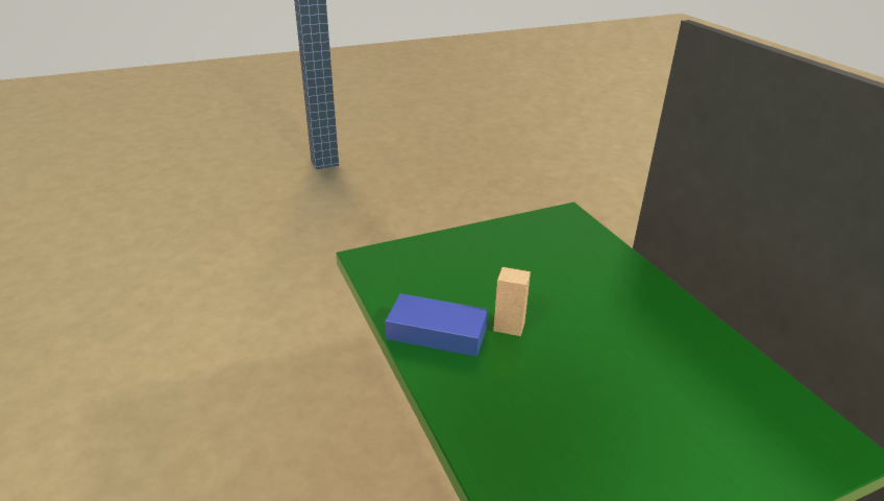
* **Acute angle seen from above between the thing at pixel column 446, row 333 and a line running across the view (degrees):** 15
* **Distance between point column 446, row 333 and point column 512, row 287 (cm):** 11.4
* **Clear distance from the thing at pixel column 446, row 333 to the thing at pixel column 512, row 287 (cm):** 1.2
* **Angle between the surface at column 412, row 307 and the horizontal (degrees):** 0
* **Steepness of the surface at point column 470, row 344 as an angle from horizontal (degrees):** 90
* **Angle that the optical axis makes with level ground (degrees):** 33
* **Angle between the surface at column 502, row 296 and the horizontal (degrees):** 90
